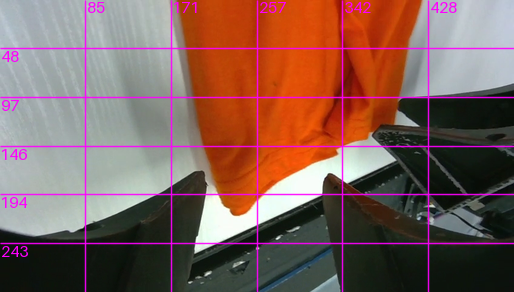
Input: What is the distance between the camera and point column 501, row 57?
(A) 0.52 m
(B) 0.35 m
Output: B
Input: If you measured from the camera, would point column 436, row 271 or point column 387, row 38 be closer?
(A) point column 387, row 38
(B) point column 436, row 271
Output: B
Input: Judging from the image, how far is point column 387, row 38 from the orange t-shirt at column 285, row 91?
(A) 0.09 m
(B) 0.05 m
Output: A
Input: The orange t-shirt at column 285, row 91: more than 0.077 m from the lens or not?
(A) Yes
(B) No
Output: A
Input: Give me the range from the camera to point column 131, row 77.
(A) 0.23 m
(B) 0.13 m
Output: B
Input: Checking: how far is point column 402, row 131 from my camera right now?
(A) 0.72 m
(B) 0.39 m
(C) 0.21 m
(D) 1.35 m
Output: C
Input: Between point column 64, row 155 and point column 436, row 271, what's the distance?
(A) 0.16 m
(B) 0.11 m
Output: A
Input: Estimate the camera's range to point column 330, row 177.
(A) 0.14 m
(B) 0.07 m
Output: A
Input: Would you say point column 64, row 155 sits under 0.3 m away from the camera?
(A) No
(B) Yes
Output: B
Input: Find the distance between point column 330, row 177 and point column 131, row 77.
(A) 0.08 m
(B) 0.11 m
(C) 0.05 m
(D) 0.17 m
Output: B
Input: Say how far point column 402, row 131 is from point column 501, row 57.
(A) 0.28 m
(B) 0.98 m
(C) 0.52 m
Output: A
